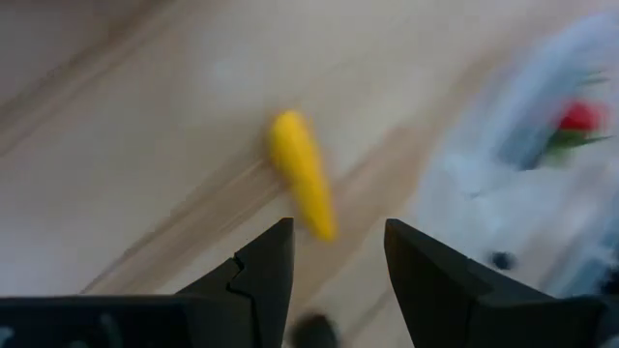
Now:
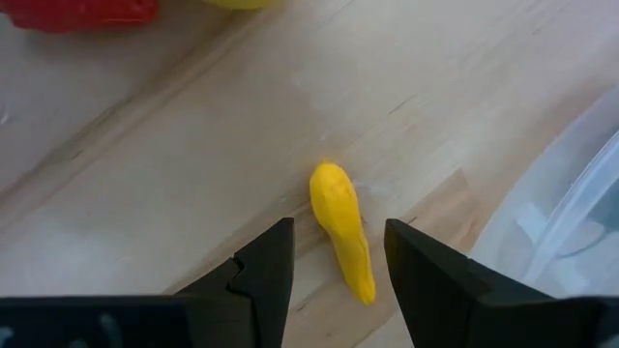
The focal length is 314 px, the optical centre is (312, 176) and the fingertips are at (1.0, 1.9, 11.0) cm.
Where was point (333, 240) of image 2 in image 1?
[295, 183]
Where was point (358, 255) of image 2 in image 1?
[319, 194]
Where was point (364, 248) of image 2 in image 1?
[324, 191]
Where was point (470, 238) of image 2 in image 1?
[412, 181]
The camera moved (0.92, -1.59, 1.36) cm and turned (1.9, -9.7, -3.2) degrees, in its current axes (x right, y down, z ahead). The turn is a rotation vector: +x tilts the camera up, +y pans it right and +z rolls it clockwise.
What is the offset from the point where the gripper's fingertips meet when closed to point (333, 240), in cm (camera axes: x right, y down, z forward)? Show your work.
Match in image 1: (295, 183)
Lens distortion: small
With the camera's turn undone = (295, 183) rotated by (-1.9, 9.7, 3.2) degrees = (348, 194)
Parallax in y = 194 − 240 = -46 px
Pixels from centre = 194 − 176 = 18 px
Depth = (focal length × move down − pixels from centre × move ahead) / parallax = (314 × (-1.59) − 18 × 1.36) / (-46) = (-499.26 − 24.48) / (-46) = -523.74 / (-46) = 11.4 cm
Right of the camera = (x − centre x) × depth / focal length = (333 − 312) × 11.4 / 314 = 0.8 cm
Down from the camera = (y − centre y) × depth / focal length = (240 − 176) × 11.4 / 314 = 2.3 cm
From the fingertips = (right, down, depth) − fingertips = (0.8, 2.3, 11.4) − (1.0, 1.9, 11.0) = (-0.2, 0.4, 0.4) cm
If I closed now, would that point be between the fingertips? yes
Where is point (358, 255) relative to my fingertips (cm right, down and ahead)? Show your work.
Match in image 1: (319, 194)
Lens distortion: small
With the camera's turn undone = (319, 194) rotated by (-1.9, 9.7, 3.2) degrees = (372, 207)
Parallax in y = 207 − 255 = -48 px
Pixels from centre = 207 − 176 = 31 px
Depth = (focal length × move down − pixels from centre × move ahead) / parallax = (314 × (-1.59) − 31 × 1.36) / (-48) = (-499.26 − 42.16) / (-48) = -541.42 / (-48) = 11.3 cm
Right of the camera = (x − centre x) × depth / focal length = (358 − 312) × 11.3 / 314 = 1.7 cm
Down from the camera = (y − centre y) × depth / focal length = (255 − 176) × 11.3 / 314 = 2.8 cm
From the fingertips = (right, down, depth) − fingertips = (1.7, 2.8, 11.3) − (1.0, 1.9, 11.0) = (0.7, 0.9, 0.3) cm
If I closed now, would that point be between the fingertips? maybe
